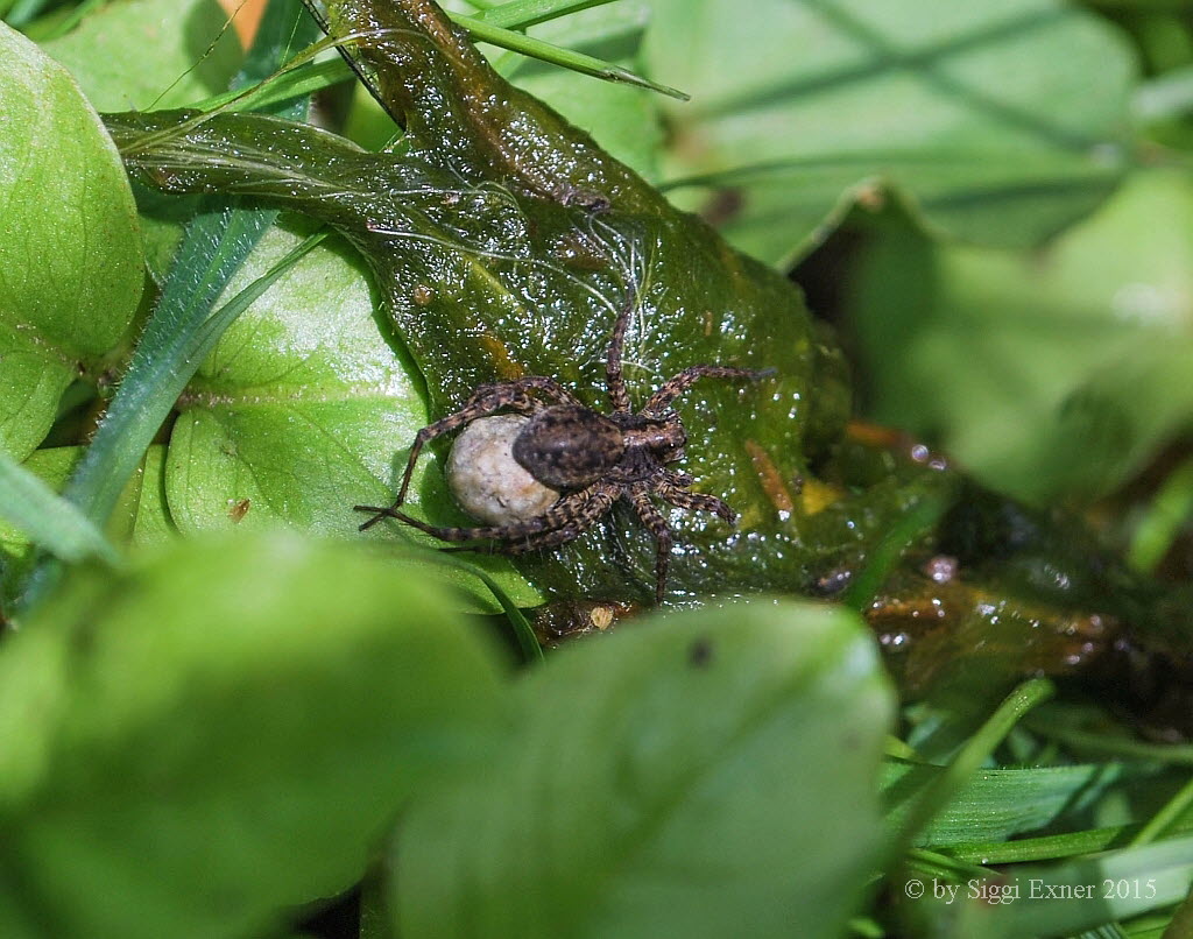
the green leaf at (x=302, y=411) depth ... 5.1 centimetres
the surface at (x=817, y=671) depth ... 3.7 centimetres
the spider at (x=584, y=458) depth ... 5.5 centimetres
